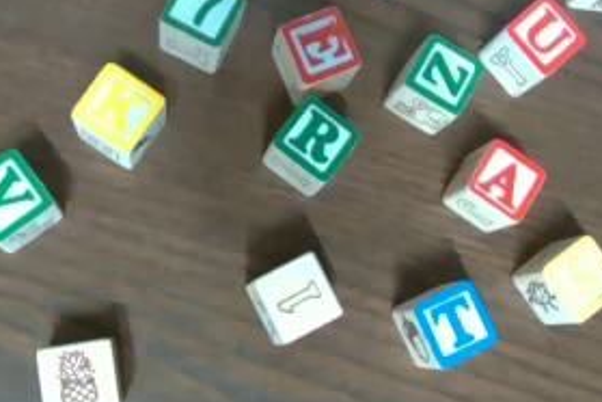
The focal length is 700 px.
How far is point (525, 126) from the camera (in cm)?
35.2
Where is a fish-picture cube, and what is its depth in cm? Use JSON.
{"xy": [9, 204], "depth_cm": 29.0}
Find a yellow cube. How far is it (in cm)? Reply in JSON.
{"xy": [119, 111], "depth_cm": 29.9}
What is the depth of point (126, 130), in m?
0.299
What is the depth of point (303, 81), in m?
0.311
